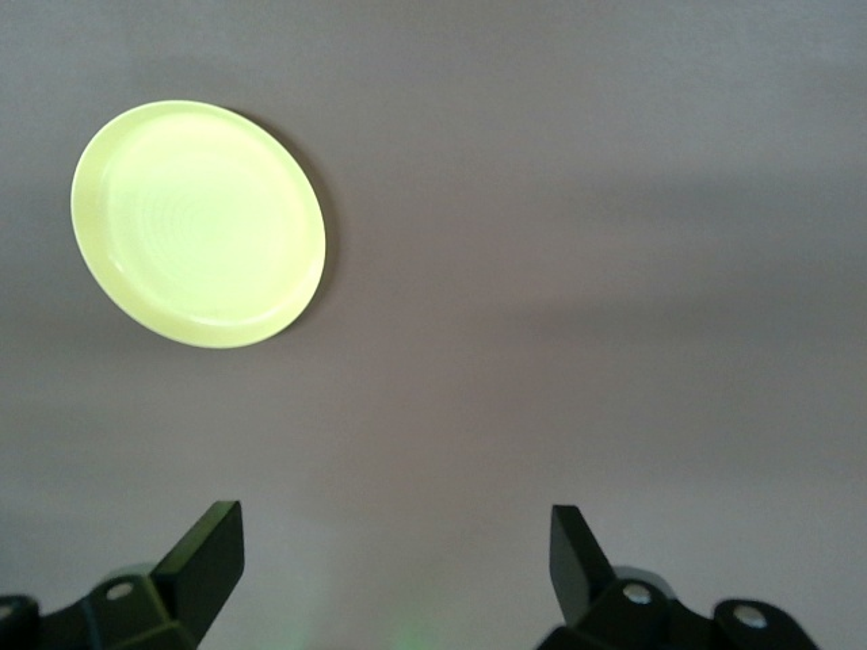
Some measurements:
(1) Is the yellow plate at (197,217) less than 20 cm away from the gripper tips or not?
Solution: no
